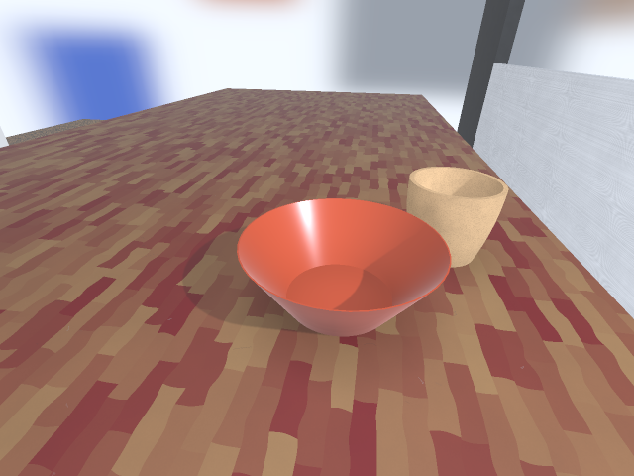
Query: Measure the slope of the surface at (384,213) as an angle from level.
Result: 59 deg
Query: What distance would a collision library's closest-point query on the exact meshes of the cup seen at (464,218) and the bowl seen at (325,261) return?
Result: 15 mm
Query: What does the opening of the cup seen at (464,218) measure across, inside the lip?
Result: 78 mm
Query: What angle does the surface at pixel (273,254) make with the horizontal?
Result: 59 deg
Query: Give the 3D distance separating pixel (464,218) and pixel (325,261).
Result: 127 mm
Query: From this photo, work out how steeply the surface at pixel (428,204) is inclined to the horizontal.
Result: 87 deg
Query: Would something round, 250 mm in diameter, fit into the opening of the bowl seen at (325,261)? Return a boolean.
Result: false
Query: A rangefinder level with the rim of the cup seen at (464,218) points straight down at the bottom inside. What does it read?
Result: 72 mm
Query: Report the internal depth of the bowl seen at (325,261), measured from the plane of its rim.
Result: 53 mm
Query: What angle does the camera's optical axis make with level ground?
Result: 30 deg
